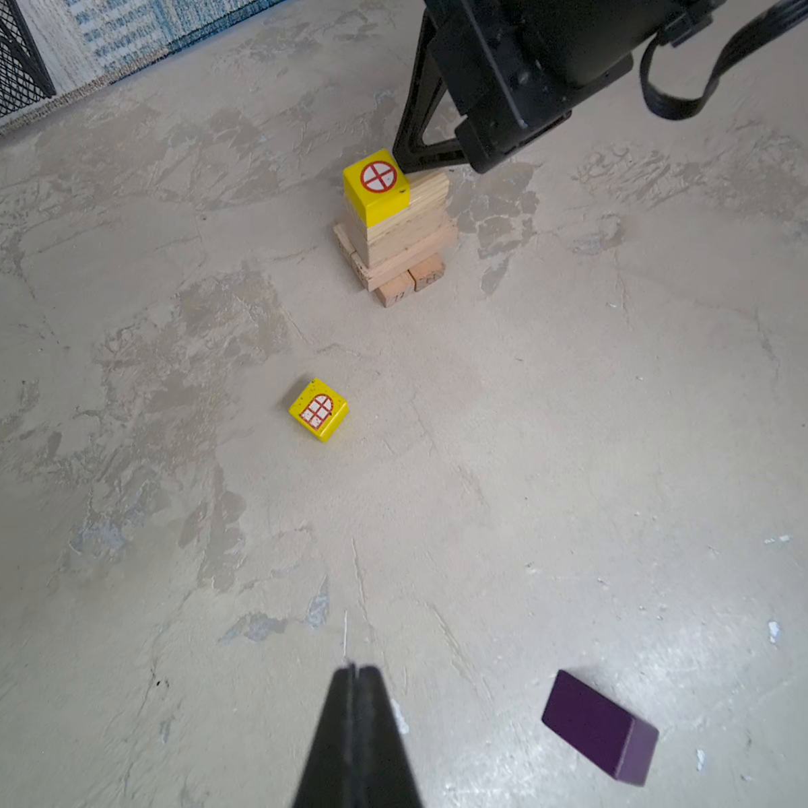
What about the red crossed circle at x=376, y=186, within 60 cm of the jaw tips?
yep
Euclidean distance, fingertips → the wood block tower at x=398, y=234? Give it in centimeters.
24.9 cm
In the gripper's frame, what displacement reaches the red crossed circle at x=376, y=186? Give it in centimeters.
right 1.4 cm, up 6.9 cm, forward 21.7 cm
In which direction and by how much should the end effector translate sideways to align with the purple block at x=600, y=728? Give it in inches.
right 5.1 in
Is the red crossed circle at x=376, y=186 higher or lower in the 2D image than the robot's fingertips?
higher
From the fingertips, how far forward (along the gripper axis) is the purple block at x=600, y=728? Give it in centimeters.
7.5 cm
